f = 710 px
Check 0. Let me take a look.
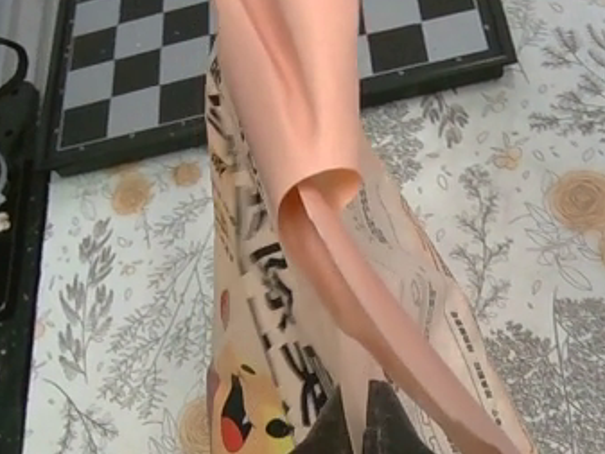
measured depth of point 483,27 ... 44.1cm.
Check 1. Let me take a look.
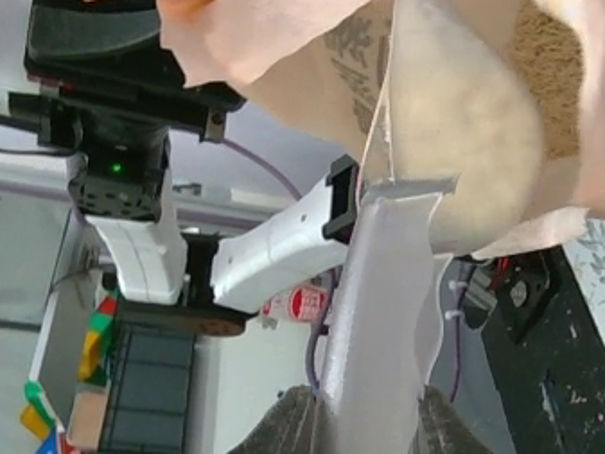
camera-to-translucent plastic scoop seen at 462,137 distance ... 17.4cm.
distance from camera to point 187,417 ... 262.6cm.
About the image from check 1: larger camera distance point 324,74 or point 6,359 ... Point 6,359.
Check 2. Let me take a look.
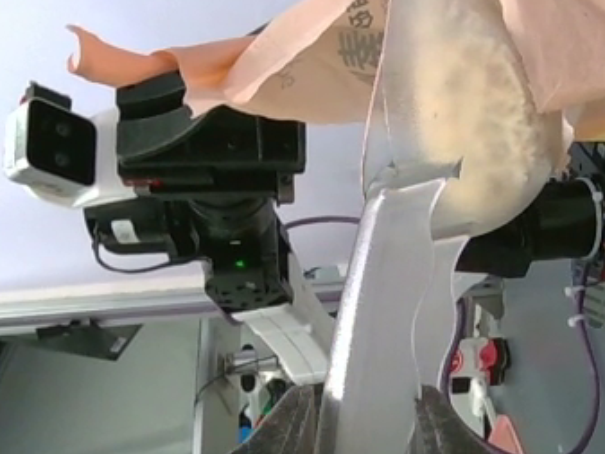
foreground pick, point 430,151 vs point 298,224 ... Point 430,151.
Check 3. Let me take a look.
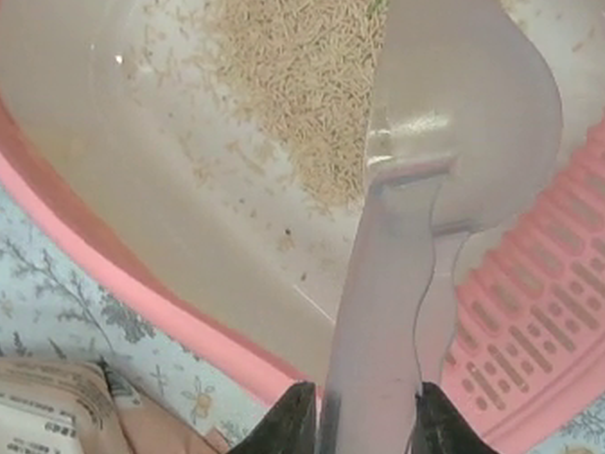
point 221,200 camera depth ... 44.6cm.
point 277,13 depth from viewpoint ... 42.3cm.
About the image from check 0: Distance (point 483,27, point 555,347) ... 20.9cm.
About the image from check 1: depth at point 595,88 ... 17.6cm.
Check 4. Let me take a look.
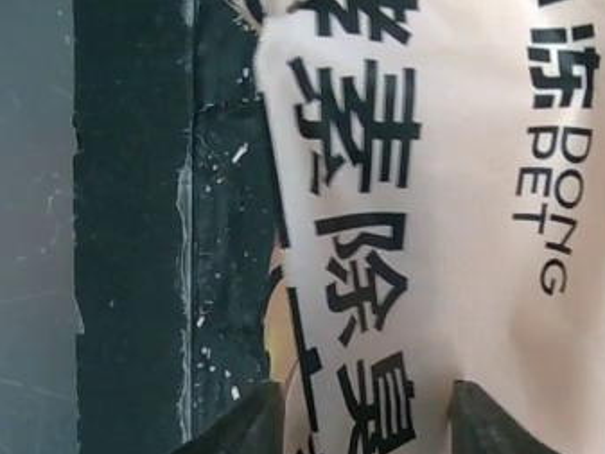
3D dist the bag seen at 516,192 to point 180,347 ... 21.2cm.
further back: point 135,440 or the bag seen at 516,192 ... Point 135,440.
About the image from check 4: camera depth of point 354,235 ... 12.5cm.
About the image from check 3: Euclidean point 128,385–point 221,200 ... 13.2cm.
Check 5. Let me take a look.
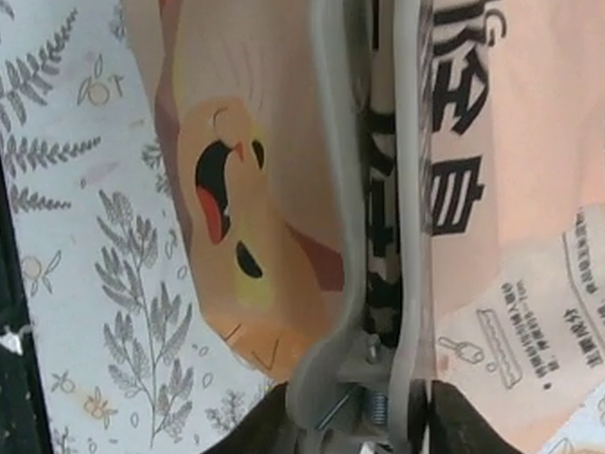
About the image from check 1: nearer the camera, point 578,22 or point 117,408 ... Point 578,22.
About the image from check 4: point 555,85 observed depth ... 13.1cm.
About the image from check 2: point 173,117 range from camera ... 38.1cm.
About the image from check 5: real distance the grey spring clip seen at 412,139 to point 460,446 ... 4.6cm.
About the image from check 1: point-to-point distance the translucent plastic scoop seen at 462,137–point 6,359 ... 317.9cm.
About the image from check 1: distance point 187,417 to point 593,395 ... 237.5cm.
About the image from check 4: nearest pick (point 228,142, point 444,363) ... Point 444,363.
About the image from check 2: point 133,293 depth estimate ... 91.3cm.
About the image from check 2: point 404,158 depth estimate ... 18.0cm.
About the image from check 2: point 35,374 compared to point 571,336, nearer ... Point 571,336.
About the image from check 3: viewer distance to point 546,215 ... 29.2cm.
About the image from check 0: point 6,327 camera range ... 45.6cm.
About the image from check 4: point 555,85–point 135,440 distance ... 25.6cm.
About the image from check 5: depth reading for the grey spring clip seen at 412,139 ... 10.2cm.
